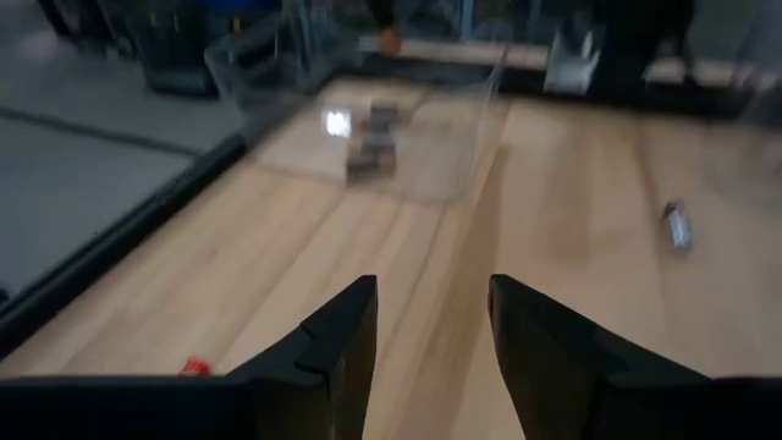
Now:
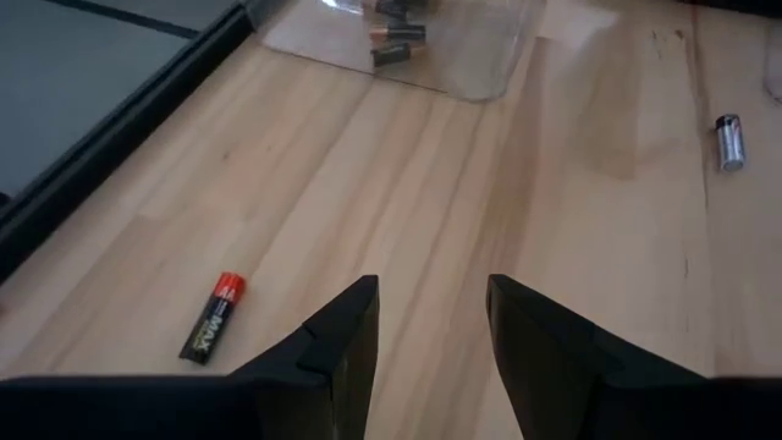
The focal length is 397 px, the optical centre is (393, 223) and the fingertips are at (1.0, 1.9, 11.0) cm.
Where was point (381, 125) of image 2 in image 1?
[354, 223]
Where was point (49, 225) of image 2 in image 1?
[37, 324]
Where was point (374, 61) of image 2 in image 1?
[347, 172]
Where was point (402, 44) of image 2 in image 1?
[374, 157]
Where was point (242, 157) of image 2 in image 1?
[227, 253]
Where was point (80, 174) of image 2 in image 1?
[74, 275]
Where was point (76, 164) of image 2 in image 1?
[71, 267]
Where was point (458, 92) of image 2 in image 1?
[424, 193]
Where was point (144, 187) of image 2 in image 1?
[132, 285]
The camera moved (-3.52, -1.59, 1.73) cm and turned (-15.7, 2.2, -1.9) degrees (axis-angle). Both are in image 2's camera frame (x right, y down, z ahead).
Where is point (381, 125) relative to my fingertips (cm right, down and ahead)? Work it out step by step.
In image 1: (354, 223)
Lens distortion: small
Corrected for the turn = (354, 223) rotated by (15.7, -2.2, 1.9) degrees = (338, 110)
Disparity in x = 338 - 381 = -43 px
Pixels from centre = 338 - 393 = -55 px
Depth = (focal length * move right - pixels from centre * move ahead) / disparity = (397 * (-3.52) - (-55) * 1.73) / (-43) = (-1397.44 - (-95.15)) / (-43) = -1302.29 / (-43) = 30.3 cm
Right of the camera = (x - centre x) * depth / focal length = (381 - 393) * 30.3 / 397 = -0.9 cm
Down from the camera = (y - centre y) * depth / focal length = (125 - 223) * 30.3 / 397 = -7.5 cm
Offset = (right, down, depth) - fingertips = (-0.9, -7.5, 30.3) - (1.0, 1.9, 11.0) = (-1.9, -9.4, 19.3) cm
Would the fingertips close on that exact spot? no
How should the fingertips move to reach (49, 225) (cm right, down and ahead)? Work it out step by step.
In image 1: (37, 324)
Lens distortion: small
Corrected for the turn = (37, 324) rotated by (15.7, -2.2, 1.9) degrees = (18, 203)
Disparity in x = 18 - 49 = -31 px
Pixels from centre = 18 - 393 = -375 px
Depth = (focal length * move right - pixels from centre * move ahead) / disparity = (397 * (-3.52) - (-375) * 1.73) / (-31) = (-1397.44 - (-648.75)) / (-31) = -748.69 / (-31) = 24.2 cm
Right of the camera: about -21.3 cm
Down from the camera: about 0.1 cm
Offset = (right, down, depth) - fingertips = (-21.3, 0.1, 24.2) - (1.0, 1.9, 11.0) = (-22.3, -1.8, 13.2) cm
Would the fingertips close on that exact spot? no
